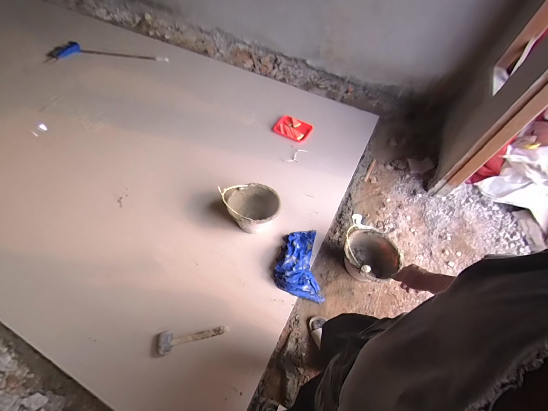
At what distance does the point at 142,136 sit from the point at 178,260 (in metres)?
0.98

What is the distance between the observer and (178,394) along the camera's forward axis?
1025mm

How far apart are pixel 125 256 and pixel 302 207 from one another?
100.4 centimetres

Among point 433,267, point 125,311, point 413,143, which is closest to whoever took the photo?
point 125,311

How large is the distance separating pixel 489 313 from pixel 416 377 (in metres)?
0.09

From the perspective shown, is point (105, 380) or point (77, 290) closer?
point (105, 380)

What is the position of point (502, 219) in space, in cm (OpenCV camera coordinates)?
(137.6, 8.7, 150.7)

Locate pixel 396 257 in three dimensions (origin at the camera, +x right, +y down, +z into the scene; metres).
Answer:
(0.608, 0.259, 1.237)

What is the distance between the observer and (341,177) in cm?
171.5

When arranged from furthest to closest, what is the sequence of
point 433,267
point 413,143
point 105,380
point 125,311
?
point 413,143
point 433,267
point 125,311
point 105,380

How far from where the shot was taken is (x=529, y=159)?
1420mm

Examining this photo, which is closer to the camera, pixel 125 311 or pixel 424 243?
pixel 125 311

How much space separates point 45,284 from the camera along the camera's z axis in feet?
3.96

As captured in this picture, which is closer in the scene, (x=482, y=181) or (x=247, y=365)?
(x=247, y=365)

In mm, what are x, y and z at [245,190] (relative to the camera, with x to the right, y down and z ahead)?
(-159, -82, 1392)

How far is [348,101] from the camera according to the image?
86.35 inches

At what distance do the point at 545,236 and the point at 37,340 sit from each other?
103.26 inches

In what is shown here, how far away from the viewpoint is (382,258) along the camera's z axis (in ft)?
4.32

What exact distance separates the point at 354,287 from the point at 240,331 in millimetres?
622

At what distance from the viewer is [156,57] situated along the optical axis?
86.54 inches

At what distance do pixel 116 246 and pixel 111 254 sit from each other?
0.04m

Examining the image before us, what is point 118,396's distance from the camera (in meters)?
1.01

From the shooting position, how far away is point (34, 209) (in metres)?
1.40
